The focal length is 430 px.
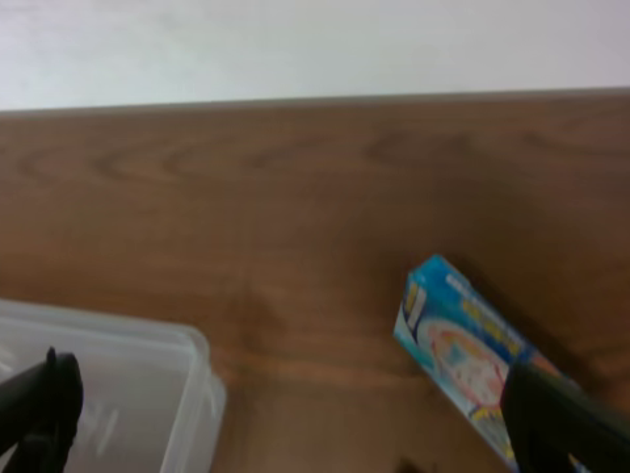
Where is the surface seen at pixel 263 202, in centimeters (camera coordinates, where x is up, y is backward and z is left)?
(3.6, -45.5, 5.6)

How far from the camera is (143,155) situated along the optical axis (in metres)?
0.515

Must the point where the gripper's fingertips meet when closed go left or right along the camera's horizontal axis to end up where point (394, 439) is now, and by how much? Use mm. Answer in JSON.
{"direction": "right", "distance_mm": 64}

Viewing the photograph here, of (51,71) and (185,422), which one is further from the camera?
(51,71)

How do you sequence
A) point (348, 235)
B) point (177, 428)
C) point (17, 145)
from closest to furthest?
point (177, 428) → point (348, 235) → point (17, 145)

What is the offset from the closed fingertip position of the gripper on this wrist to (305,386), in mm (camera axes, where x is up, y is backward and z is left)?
(-87, -250, 3)

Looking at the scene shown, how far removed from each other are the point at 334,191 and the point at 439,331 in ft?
0.687

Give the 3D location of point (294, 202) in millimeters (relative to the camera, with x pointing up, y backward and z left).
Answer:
(35, -451, 22)

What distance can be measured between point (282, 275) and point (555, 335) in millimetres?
234

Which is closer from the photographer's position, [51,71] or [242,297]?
[242,297]

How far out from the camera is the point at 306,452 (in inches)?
12.54

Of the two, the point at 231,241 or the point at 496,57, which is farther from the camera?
the point at 496,57

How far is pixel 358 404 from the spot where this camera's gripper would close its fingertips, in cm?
26.1

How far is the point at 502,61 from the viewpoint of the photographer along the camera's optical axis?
0.476 m

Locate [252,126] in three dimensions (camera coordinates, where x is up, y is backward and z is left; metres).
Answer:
(0.136, -0.523, 0.078)

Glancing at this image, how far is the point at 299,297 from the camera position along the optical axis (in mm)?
390

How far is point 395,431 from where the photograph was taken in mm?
322

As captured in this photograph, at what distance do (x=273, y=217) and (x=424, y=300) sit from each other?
0.675ft

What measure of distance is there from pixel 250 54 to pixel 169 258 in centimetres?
24.7

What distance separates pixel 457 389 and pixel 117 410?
0.892 feet

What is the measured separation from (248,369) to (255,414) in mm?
37

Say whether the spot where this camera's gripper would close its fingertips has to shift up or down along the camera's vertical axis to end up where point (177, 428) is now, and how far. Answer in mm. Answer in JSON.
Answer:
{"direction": "down", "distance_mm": 78}

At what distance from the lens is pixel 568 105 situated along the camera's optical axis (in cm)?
49.0

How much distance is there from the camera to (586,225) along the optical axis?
0.404m

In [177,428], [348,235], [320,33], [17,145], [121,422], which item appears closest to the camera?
[177,428]

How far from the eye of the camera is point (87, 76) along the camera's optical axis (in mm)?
524

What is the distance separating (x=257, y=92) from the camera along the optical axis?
525 mm
